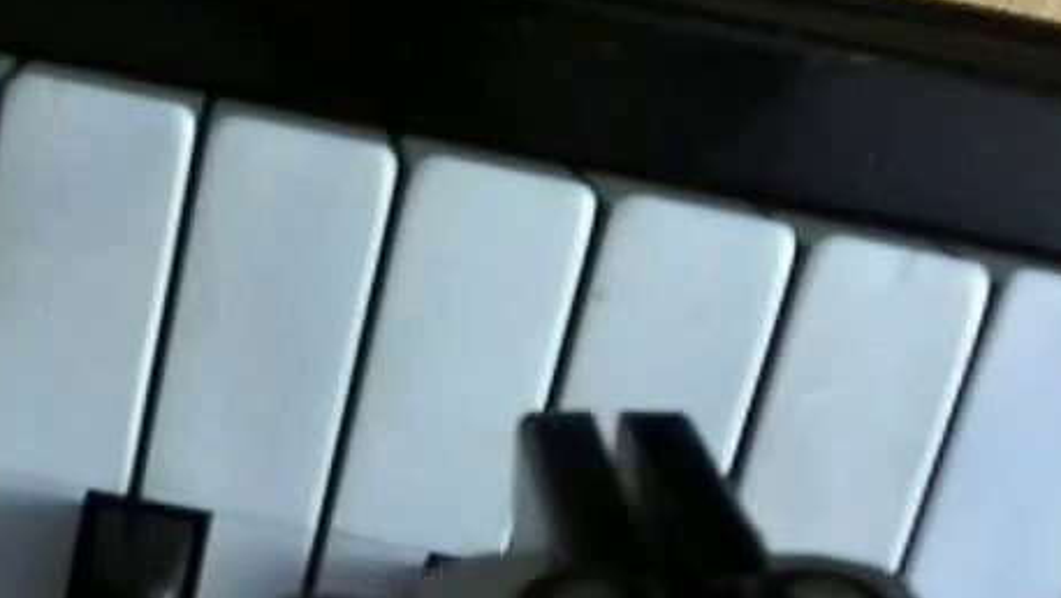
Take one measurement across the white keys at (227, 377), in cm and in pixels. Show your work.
True size ≈ 2.2 cm
Endpoints: (162, 363), (345, 402)
Size in pixels = √((345 - 162)² + (402 - 363)²) = 187 px
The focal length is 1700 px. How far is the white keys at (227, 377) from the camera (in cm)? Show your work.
Distance from the camera = focal length × true size / size in pixels = 1700 × 2.2 / 187 = 20.0 cm
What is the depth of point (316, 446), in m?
0.20
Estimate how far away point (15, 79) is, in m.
0.19
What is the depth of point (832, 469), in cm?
20.7
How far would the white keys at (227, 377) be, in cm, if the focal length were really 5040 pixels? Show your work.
Distance from the camera = focal length × true size / size in pixels = 5040 × 2.2 / 187 = 59.3 cm
